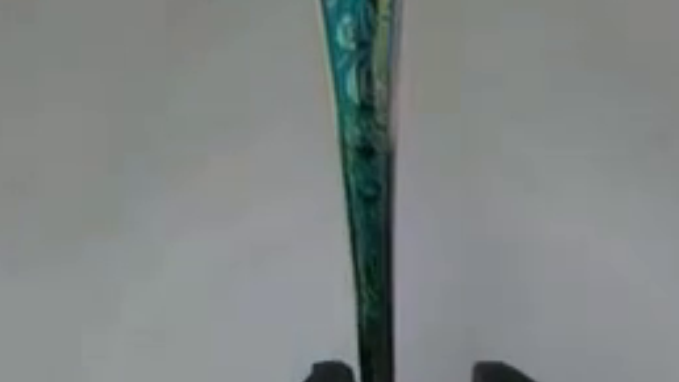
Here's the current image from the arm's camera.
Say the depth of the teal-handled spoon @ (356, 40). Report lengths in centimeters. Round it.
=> Looks like 11cm.
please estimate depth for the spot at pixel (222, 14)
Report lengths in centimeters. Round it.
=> The depth is 12cm.
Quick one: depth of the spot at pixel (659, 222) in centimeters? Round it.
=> Depth: 12cm.
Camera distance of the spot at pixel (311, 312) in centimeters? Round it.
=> It's roughly 13cm from the lens.
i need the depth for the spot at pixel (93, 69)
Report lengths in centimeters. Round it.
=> Maybe 11cm.
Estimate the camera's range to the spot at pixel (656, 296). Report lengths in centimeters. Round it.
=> 12cm.
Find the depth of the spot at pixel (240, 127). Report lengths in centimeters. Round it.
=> Estimated at 12cm.
